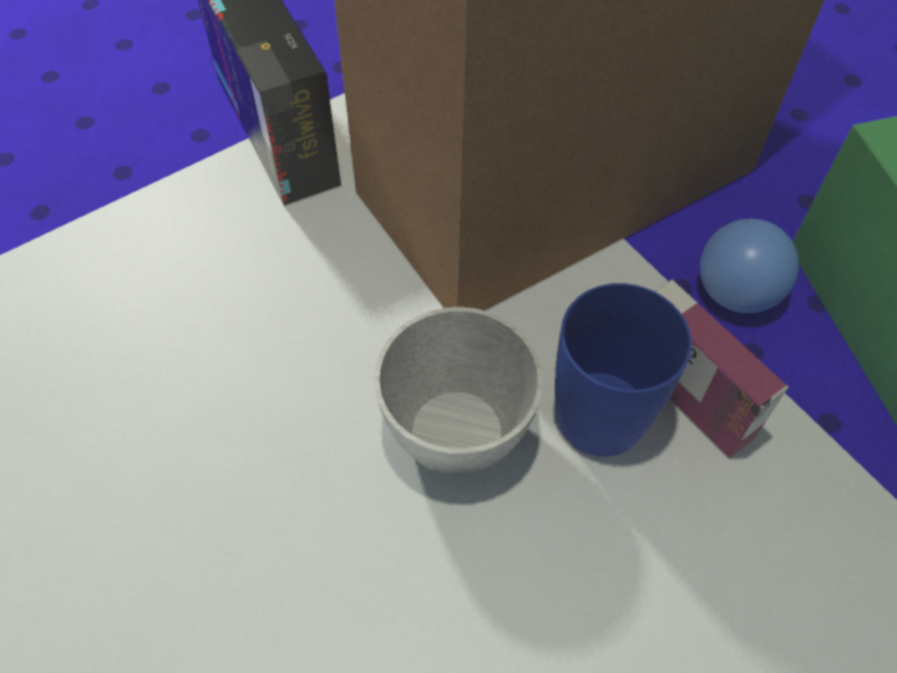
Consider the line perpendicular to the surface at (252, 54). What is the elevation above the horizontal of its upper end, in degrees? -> 90
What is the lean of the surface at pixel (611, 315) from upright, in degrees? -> 3
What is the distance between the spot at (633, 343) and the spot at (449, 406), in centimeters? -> 8
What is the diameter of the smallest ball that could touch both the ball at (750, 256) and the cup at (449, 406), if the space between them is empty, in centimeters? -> 10
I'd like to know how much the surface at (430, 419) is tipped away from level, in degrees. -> 0
